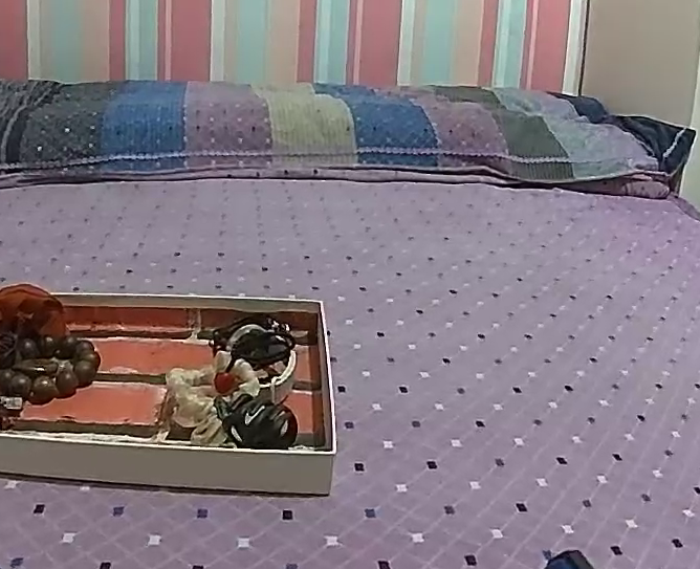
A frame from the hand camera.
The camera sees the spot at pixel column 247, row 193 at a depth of 111.8 centimeters.
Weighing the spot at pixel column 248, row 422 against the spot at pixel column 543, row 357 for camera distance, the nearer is the spot at pixel column 248, row 422.
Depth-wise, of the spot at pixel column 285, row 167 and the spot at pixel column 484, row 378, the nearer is the spot at pixel column 484, row 378.
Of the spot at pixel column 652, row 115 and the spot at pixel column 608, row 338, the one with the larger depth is the spot at pixel column 652, row 115.
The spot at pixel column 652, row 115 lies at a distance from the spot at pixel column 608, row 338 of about 113.5 centimeters.
